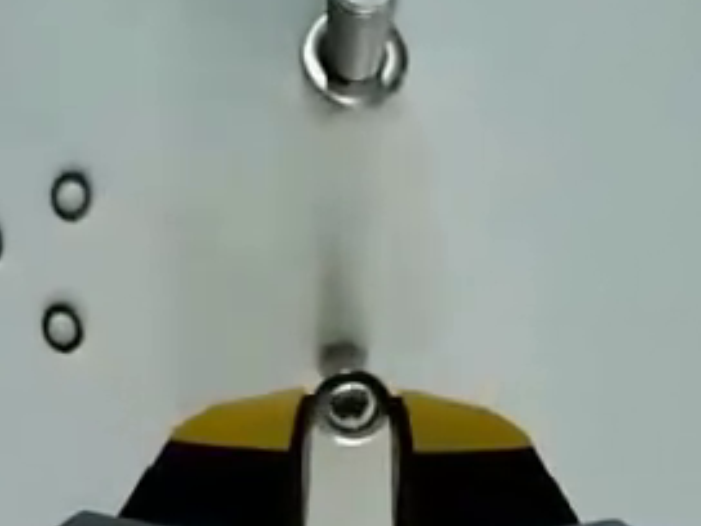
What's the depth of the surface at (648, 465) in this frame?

Approximately 19.5 cm

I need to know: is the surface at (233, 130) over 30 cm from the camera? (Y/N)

N

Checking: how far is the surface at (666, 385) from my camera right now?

Approximately 19.6 cm

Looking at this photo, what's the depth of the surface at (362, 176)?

Approximately 19.2 cm

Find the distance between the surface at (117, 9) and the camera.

Approximately 18.9 cm

